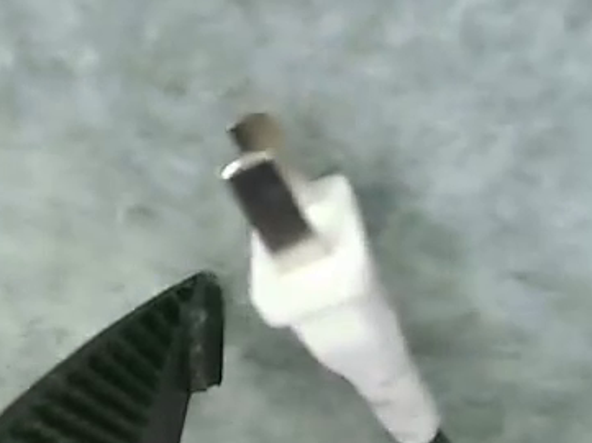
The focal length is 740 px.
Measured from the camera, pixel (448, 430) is 12.6cm away.
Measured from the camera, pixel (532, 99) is 9.0cm away.
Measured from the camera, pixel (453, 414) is 12.3cm away.
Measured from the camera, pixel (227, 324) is 13.1cm away.
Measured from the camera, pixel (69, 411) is 9.6cm away.
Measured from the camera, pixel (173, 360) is 10.9cm away.
